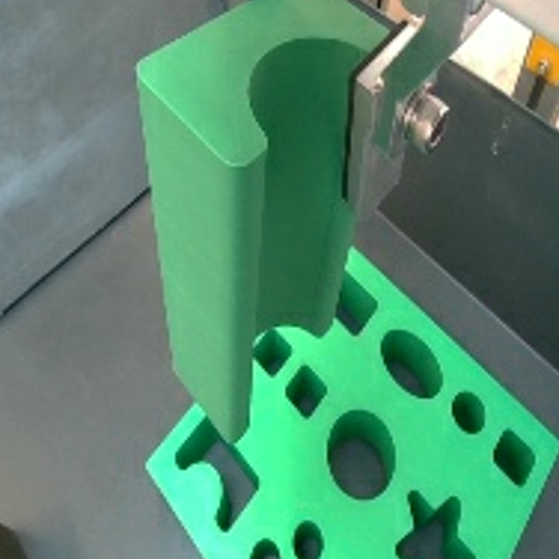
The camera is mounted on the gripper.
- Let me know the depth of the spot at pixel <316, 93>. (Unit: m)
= 0.131
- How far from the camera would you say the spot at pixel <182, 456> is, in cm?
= 38.1
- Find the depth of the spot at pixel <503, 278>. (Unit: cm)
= 43.6
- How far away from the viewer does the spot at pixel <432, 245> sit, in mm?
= 484
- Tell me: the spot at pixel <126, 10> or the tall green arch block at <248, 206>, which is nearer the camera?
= tall green arch block at <248, 206>
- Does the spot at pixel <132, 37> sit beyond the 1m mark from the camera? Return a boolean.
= false
